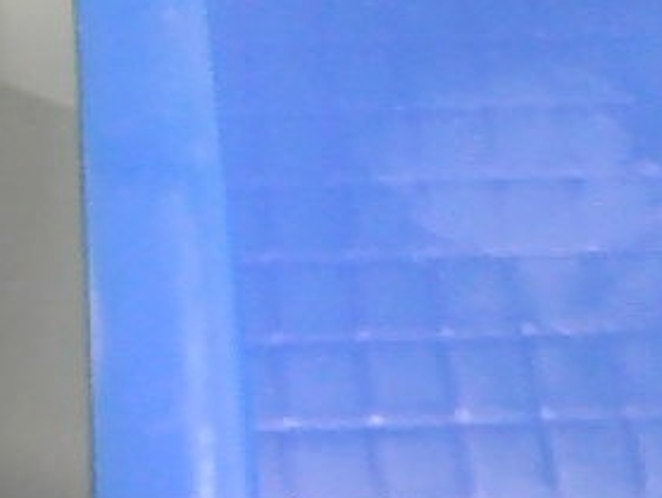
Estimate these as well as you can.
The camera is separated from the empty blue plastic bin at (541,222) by 11.6 inches.
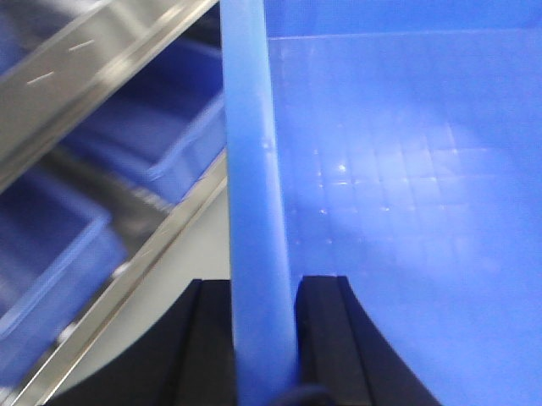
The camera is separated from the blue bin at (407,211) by 11.1 inches.
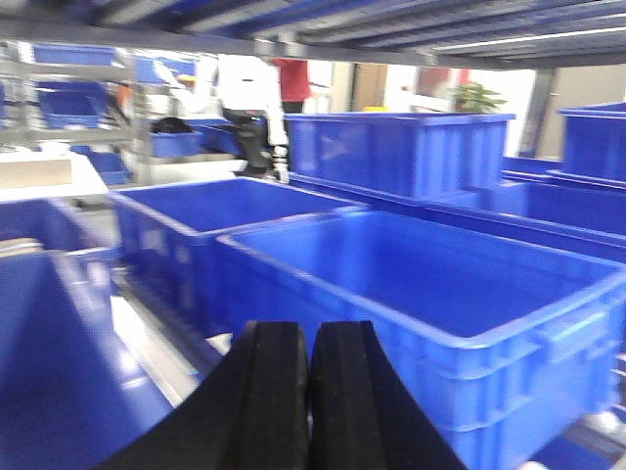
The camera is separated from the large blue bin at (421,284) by 29.8 inches.
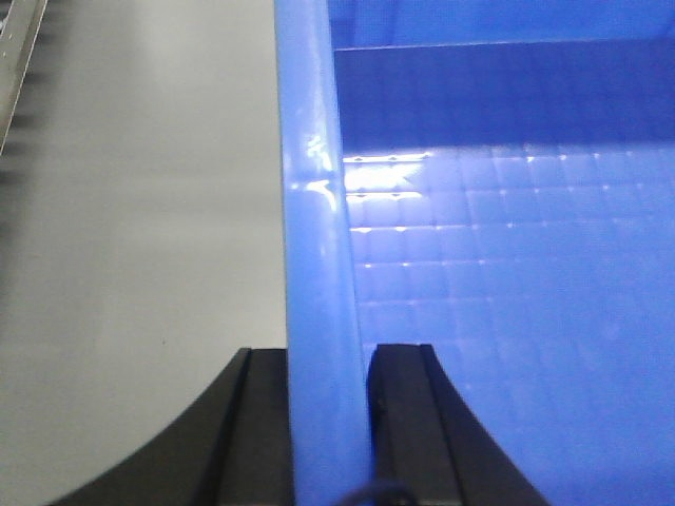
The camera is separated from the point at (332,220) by 3.6 inches.
